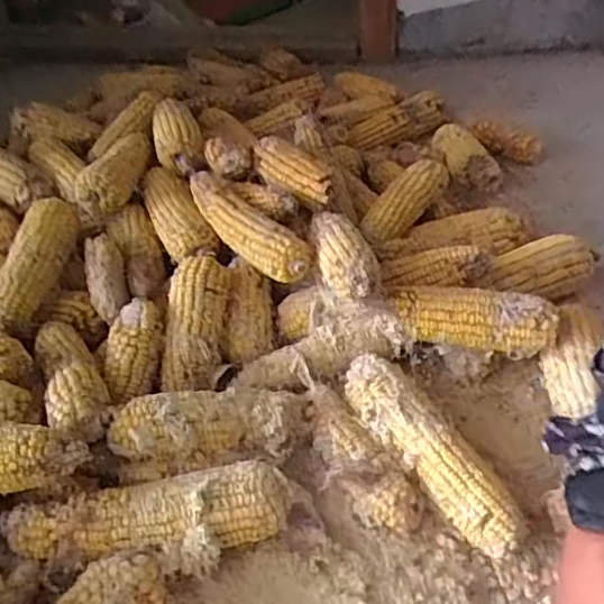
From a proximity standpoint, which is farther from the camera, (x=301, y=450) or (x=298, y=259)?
(x=298, y=259)

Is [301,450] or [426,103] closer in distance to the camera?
[301,450]

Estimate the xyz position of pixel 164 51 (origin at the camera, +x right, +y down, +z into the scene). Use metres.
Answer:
(-0.346, -0.631, 1.606)

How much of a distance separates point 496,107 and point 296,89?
380mm

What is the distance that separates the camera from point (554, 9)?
1278mm

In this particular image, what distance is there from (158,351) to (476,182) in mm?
519

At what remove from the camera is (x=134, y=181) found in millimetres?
773

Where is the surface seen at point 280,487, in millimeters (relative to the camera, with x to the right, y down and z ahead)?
(-17, 148, 508)

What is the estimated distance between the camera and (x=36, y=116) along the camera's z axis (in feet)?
2.860

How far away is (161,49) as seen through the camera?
1596 mm

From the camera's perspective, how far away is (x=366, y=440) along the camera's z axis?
0.542 m

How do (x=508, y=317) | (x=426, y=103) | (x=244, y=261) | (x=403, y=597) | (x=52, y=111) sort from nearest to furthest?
(x=403, y=597), (x=508, y=317), (x=244, y=261), (x=52, y=111), (x=426, y=103)

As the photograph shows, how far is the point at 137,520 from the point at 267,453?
0.385 ft

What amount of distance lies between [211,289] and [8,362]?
0.199 meters

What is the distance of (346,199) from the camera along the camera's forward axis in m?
0.778

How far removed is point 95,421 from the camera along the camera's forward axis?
0.531 m

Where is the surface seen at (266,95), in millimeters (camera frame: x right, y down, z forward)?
(-60, -350, 1087)

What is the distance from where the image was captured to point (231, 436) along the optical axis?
55.1 centimetres

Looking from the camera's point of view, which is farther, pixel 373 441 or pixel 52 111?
pixel 52 111

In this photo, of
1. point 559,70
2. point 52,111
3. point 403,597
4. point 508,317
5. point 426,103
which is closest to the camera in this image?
point 403,597

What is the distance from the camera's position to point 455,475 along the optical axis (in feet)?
1.652

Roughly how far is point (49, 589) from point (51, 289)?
0.313 m

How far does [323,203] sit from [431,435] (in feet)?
0.992
